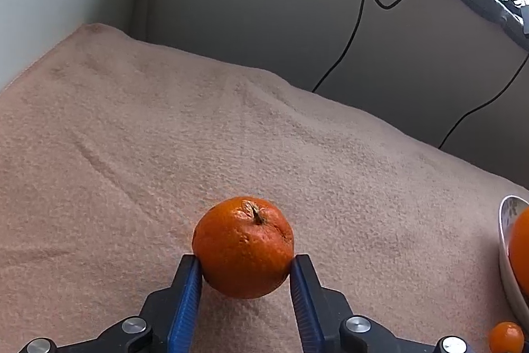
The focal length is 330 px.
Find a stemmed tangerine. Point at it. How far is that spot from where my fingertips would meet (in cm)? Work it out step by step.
Where the fingertips would meet: at (245, 264), depth ~ 13.1 cm
Stemmed tangerine: at (243, 246), depth ~ 11.2 cm
Ahead = object depth - fingertip depth = 11.2 - 13.1 = -1.9 cm
Right of the fingertips ~ -0.1 cm
Down from the fingertips ~ -1.2 cm
Straight-line distance = sqrt(ahead**2 + right**2 + down**2) = sqrt((-1.9)**2 + (-0.1)**2 + (-1.2)**2) = 2.2 cm
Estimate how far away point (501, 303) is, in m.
0.190
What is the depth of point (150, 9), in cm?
37.0
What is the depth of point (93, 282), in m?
0.122
